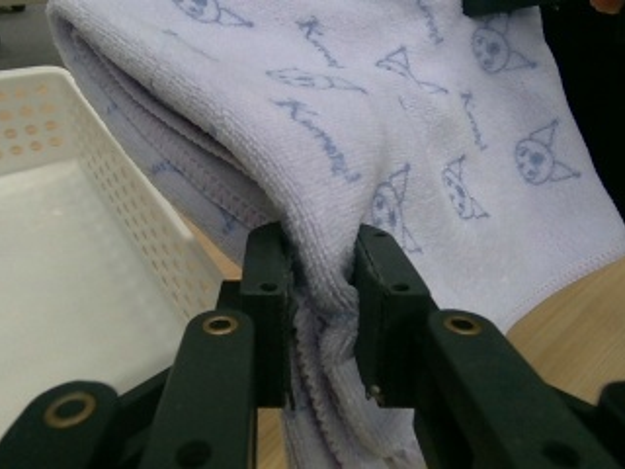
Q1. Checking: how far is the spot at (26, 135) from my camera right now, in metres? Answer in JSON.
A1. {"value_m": 0.321}

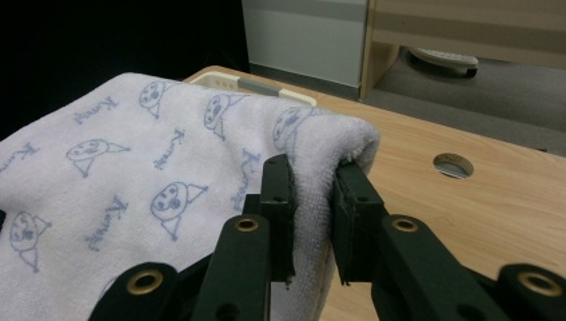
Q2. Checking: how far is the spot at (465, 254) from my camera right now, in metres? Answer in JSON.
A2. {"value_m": 0.297}

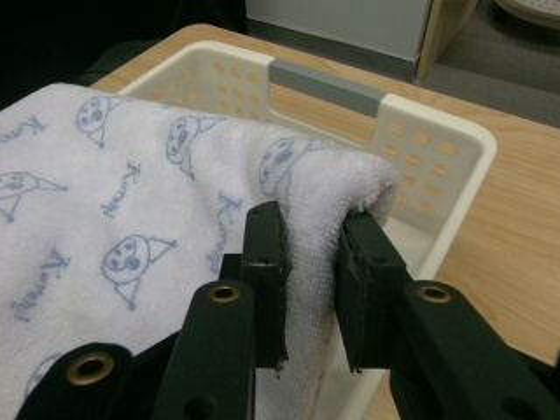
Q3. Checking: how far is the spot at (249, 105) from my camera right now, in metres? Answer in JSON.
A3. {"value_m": 0.277}

